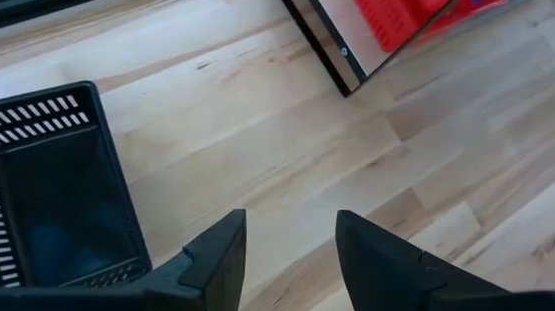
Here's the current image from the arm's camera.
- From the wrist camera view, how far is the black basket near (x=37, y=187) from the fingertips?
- approximately 0.262 m
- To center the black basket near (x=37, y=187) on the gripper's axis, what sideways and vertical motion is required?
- left 0.207 m / down 0.051 m
